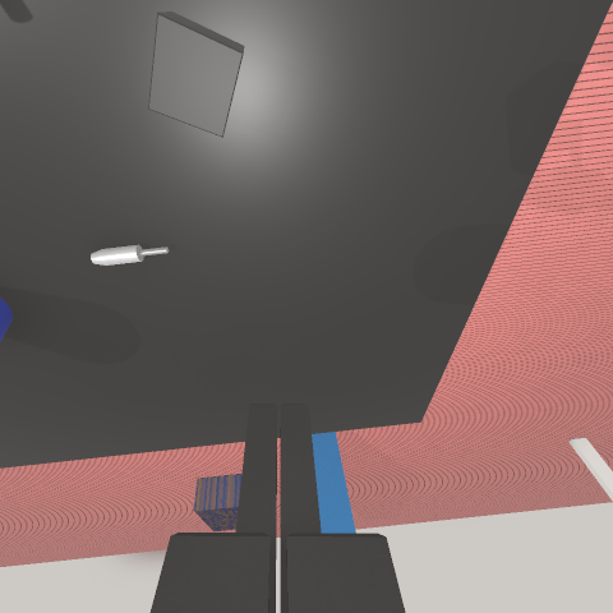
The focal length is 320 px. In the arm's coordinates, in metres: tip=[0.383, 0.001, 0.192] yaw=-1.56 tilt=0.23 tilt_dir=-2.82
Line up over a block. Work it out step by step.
Block: at (193, 73)
Going straight down, the gripper lands at: (263, 202)
Gap right in the image ≈ -0.025 m
Gap up in the image ≈ 0.066 m
Image right, in the arm's axes = (cos(yaw), sin(yaw)) = (cos(-1.56), sin(-1.56)) = (0.011, -1.000)
Image up, in the arm's axes = (-sin(yaw), cos(yaw)) = (1.000, 0.011)
Move = gap right × image right + gap up × image up = -0.025 × (0.011, -1.000) + 0.066 × (1.000, 0.011) = (0.066, 0.026) m
Goal = tip + move = (0.383, 0.001) + (0.066, 0.026) = (0.449, 0.027) m
Distance to move = √(0.066² + 0.026²) = 0.071 m
Lined up before moving (within 0.02 m)? 0.071 ≥ 0.02, so no
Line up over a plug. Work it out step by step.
Plug: at (124, 254)
Going straight down, the gripper lands at: (263, 202)
Gap right in the image ≈ -0.086 m
Gap up in the image ≈ -0.027 m
Image right, in the arm's axes = (cos(yaw), sin(yaw)) = (cos(-1.56), sin(-1.56)) = (0.011, -1.000)
Image up, in the arm's axes = (-sin(yaw), cos(yaw)) = (1.000, 0.011)
Move = gap right × image right + gap up × image up = -0.086 × (0.011, -1.000) + (-0.027) × (1.000, 0.011) = (-0.028, 0.086) m
Goal = tip + move = (0.383, 0.001) + (-0.028, 0.086) = (0.355, 0.087) m
Distance to move = √((-0.028)² + 0.086²) = 0.090 m
Lined up before moving (within 0.02 m)? 0.090 ≥ 0.02, so no
